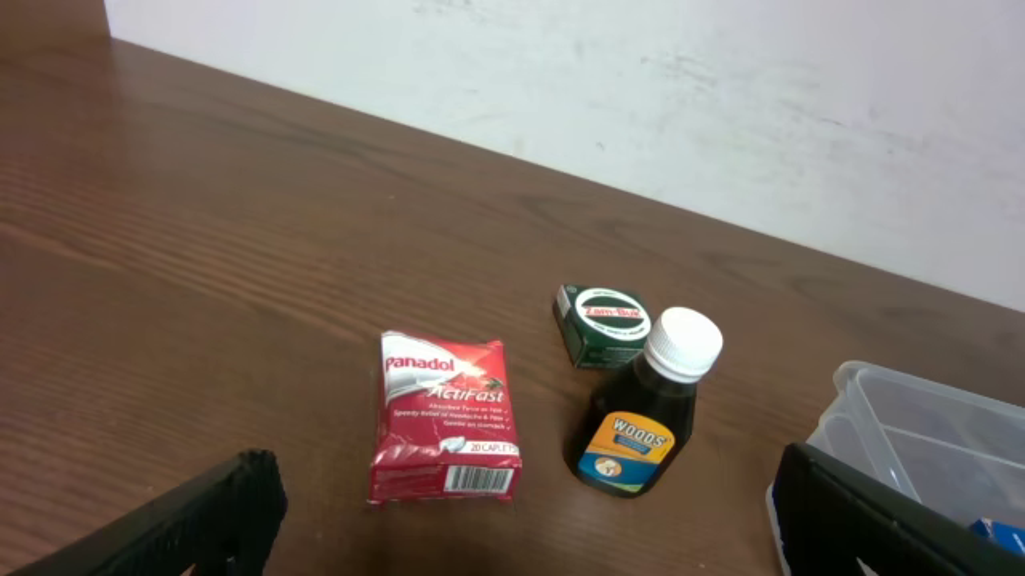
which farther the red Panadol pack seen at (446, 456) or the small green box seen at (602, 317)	the small green box
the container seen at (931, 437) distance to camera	26.6 centimeters
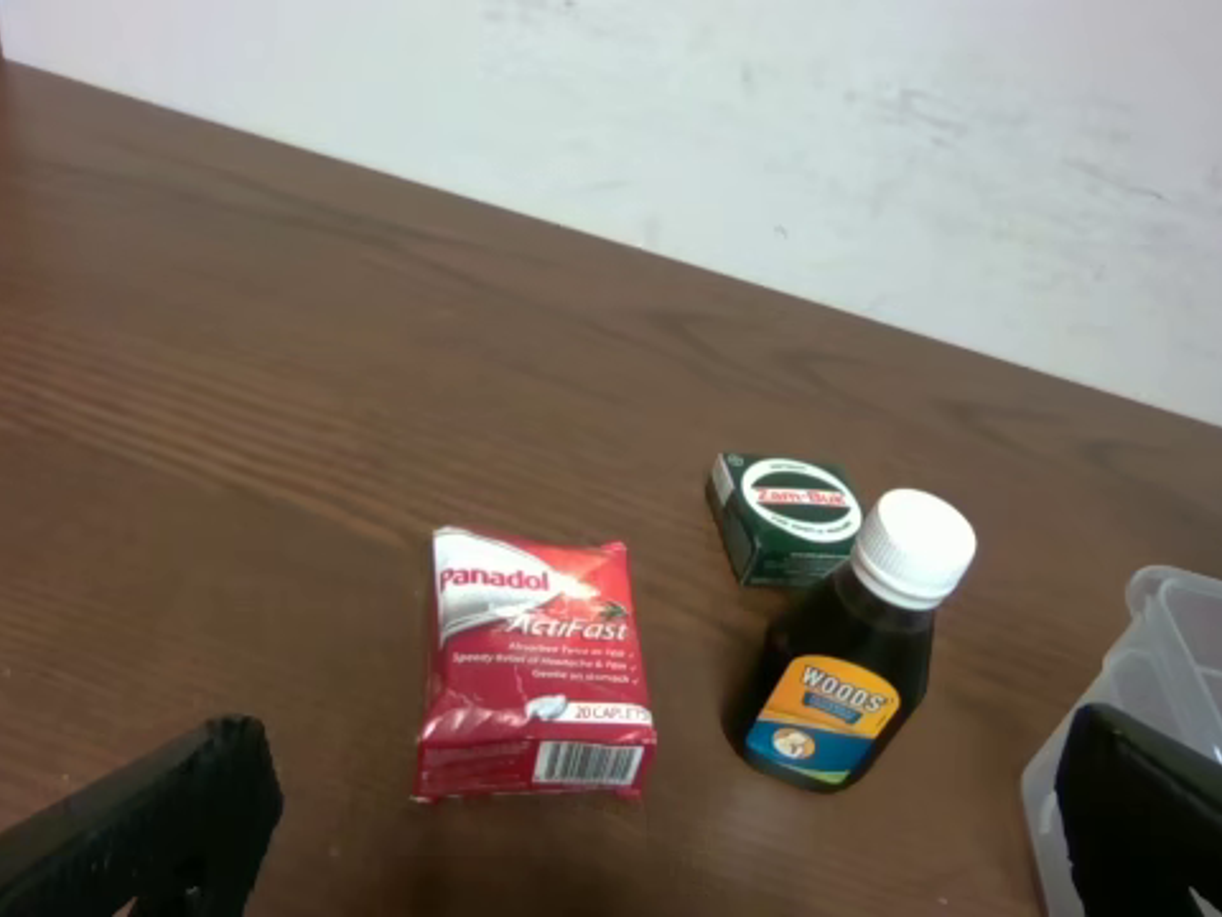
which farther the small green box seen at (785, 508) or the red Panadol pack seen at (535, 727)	the small green box
